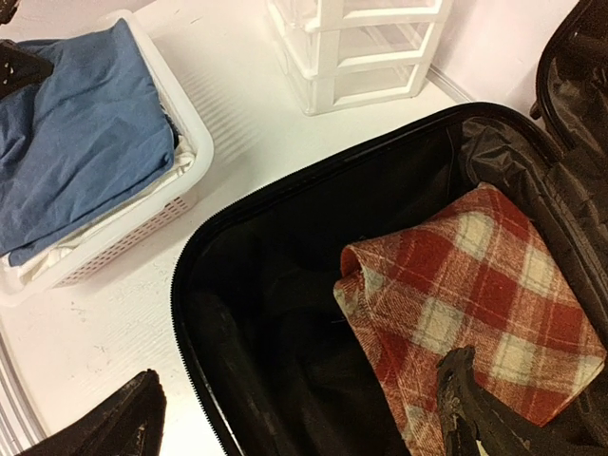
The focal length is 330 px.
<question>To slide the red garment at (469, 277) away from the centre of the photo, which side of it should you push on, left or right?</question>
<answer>left</answer>
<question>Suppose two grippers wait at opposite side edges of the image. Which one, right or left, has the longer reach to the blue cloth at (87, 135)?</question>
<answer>right</answer>
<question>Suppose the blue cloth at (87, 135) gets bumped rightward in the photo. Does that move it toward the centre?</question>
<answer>yes</answer>
